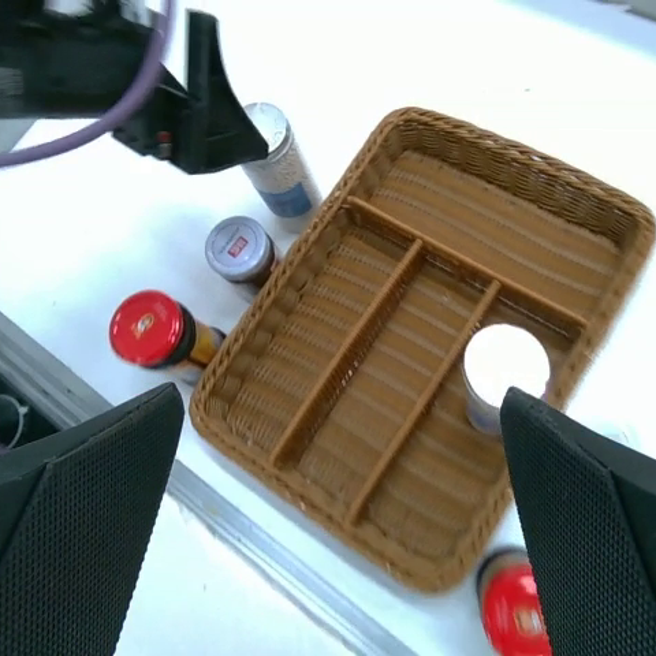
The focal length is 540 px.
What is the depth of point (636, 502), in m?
0.075
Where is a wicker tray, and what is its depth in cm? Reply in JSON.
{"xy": [451, 231], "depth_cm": 56.6}
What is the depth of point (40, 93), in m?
0.308
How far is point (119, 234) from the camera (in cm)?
64.5
